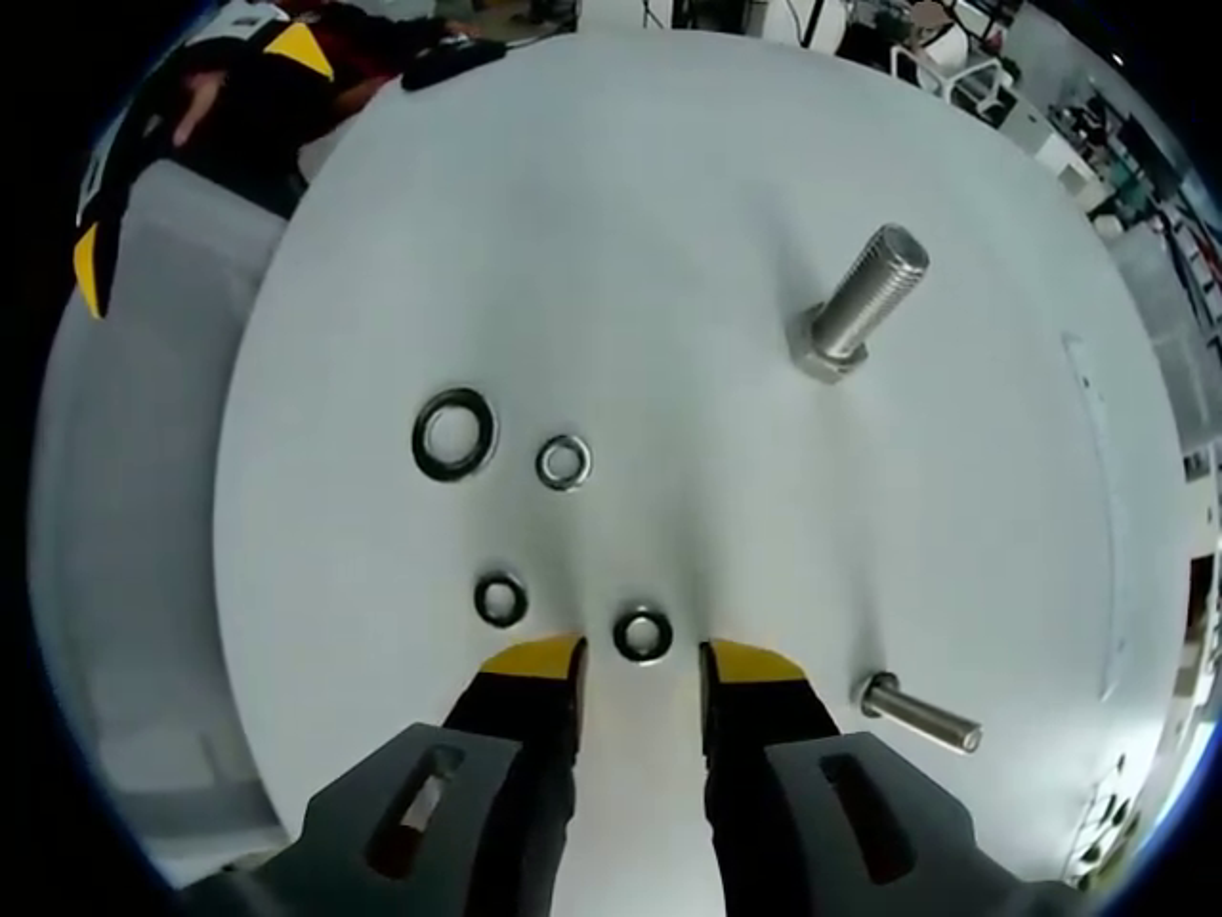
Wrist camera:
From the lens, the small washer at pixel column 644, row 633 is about 122 mm away.
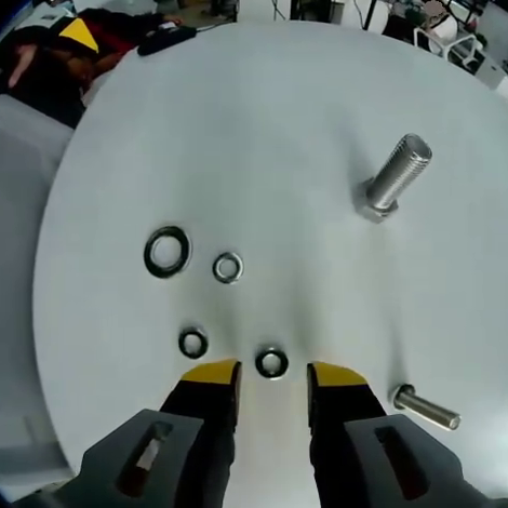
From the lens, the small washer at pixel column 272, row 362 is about 124 mm away.
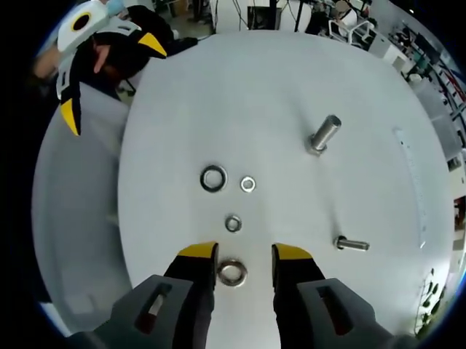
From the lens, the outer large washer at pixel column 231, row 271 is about 157 mm away.
